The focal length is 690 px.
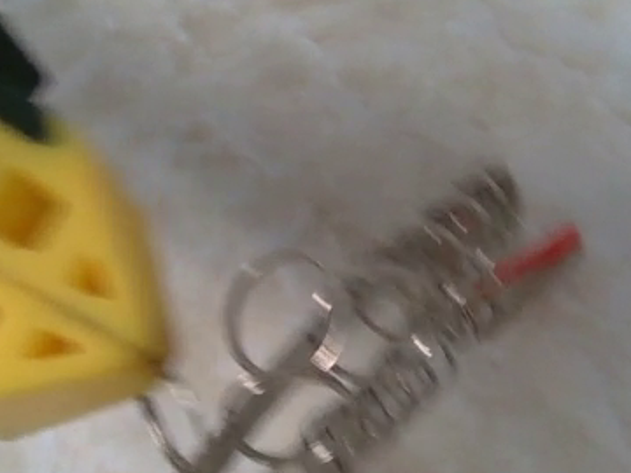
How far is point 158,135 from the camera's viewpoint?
1.212 feet

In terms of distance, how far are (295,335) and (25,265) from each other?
179mm

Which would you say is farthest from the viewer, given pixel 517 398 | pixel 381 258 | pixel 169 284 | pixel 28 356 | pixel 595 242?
pixel 169 284

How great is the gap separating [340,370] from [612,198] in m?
0.117

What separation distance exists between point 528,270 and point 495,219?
1.03 inches

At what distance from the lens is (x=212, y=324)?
0.289 m

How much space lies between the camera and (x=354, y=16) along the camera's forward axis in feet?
1.186

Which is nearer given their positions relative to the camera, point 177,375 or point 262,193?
point 177,375

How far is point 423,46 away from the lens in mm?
332

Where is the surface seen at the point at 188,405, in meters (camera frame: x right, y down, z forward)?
(-0.051, 0.068, 0.272)

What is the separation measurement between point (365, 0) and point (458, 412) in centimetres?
22.5

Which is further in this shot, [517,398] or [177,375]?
[177,375]

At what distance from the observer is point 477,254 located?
261 millimetres

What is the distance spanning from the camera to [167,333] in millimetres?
107

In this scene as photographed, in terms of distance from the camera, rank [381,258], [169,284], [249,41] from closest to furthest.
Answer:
[381,258] → [169,284] → [249,41]

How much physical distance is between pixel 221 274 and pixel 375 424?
0.332 ft

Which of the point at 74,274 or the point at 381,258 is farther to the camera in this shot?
the point at 381,258

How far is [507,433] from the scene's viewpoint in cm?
22.2

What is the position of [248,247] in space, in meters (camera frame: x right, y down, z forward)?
(-0.030, 0.005, 0.304)

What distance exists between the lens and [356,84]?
33.5cm

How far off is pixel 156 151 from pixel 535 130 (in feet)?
0.618

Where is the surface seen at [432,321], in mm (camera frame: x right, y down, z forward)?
(43, 31, 253)

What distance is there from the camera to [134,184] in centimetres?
35.6
